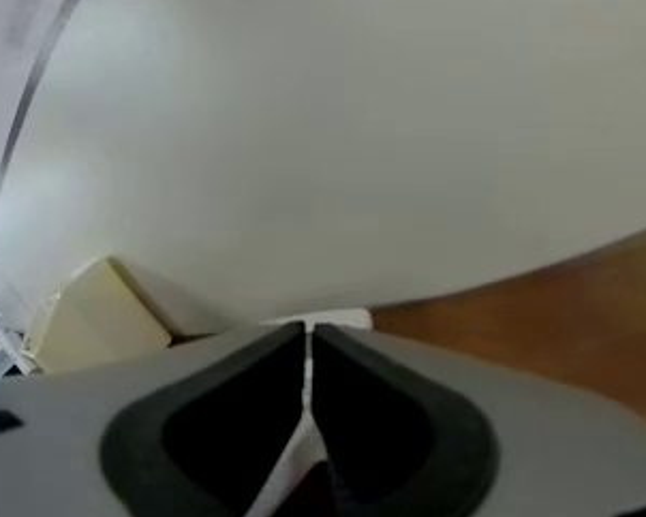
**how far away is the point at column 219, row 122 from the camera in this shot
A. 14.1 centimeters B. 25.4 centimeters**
A

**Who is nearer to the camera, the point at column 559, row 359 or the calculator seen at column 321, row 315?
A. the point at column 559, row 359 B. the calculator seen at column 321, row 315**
A

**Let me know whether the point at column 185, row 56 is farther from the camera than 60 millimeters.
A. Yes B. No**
A

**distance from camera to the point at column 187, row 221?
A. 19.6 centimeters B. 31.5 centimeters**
A

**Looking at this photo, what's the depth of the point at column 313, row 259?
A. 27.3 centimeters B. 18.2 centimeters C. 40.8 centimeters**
B

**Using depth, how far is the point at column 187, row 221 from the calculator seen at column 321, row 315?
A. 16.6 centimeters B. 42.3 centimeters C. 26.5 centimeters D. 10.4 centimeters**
D

